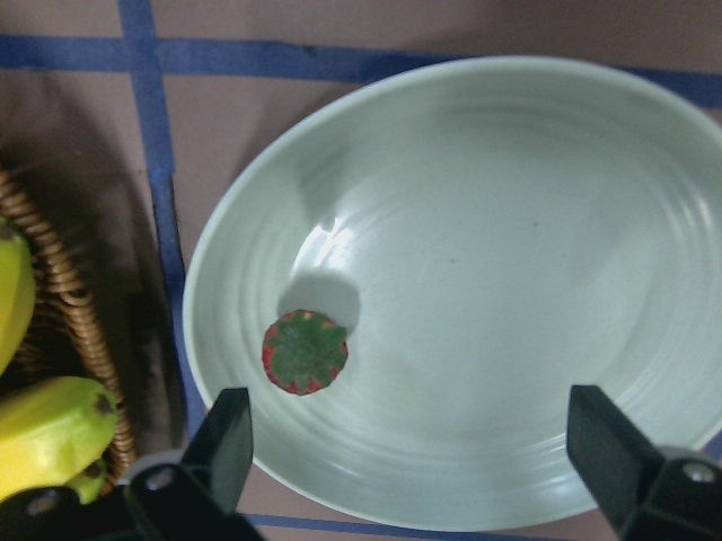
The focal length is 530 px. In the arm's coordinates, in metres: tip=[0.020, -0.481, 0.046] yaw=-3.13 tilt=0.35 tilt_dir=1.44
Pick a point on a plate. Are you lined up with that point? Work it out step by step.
Plate: at (502, 220)
Going straight down, the gripper lands at: (408, 316)
Error right in the picture ~ 0.030 m
Error up in the picture ~ 0.040 m
Picture right, in the arm's axes = (cos(yaw), sin(yaw)) = (cos(-3.13), sin(-3.13)) = (-1.000, -0.012)
Picture up, in the arm's axes = (-sin(yaw), cos(yaw)) = (0.012, -1.000)
Move = error right * picture right + error up * picture up = 0.030 * (-1.000, -0.012) + 0.040 * (0.012, -1.000) = (-0.030, -0.040) m
New position = tip + move = (0.020, -0.481) + (-0.030, -0.040) = (-0.010, -0.521) m
Length of the move = sqrt((-0.030)**2 + (-0.040)**2) = 0.050 m
Lined up (within 0.02 m)? 0.050 >= 0.02, so no
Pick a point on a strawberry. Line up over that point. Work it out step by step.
Strawberry: at (305, 344)
Going straight down, the gripper lands at: (408, 316)
Error right in the picture ~ -0.036 m
Error up in the picture ~ -0.003 m
Picture right, in the arm's axes = (cos(yaw), sin(yaw)) = (cos(-3.13), sin(-3.13)) = (-1.000, -0.012)
Picture up, in the arm's axes = (-sin(yaw), cos(yaw)) = (0.012, -1.000)
Move = error right * picture right + error up * picture up = -0.036 * (-1.000, -0.012) + (-0.003) * (0.012, -1.000) = (0.036, 0.003) m
New position = tip + move = (0.020, -0.481) + (0.036, 0.003) = (0.056, -0.478) m
Length of the move = sqrt(0.036**2 + 0.003**2) = 0.036 m
Already lined up (within 0.02 m)? 0.036 >= 0.02, so no
